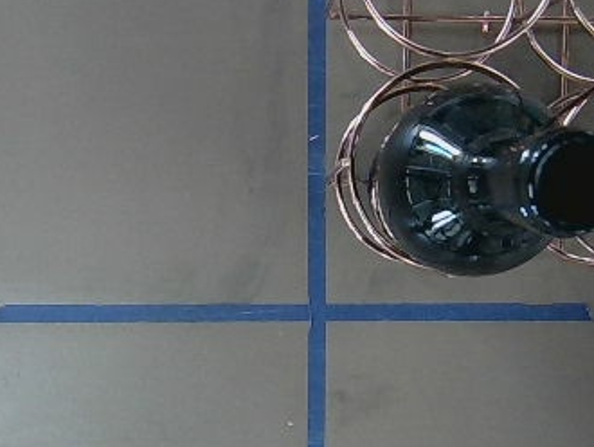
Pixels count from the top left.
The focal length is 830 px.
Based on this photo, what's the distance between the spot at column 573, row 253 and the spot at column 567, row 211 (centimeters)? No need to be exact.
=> About 27 cm.
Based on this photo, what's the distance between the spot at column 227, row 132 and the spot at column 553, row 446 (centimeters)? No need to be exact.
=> About 26 cm.
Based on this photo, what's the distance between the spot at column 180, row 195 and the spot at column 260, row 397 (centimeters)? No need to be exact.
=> About 12 cm.
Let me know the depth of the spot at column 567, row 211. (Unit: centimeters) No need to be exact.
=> About 21 cm.
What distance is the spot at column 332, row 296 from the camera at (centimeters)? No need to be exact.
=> About 46 cm.
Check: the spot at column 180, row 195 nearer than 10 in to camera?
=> No.
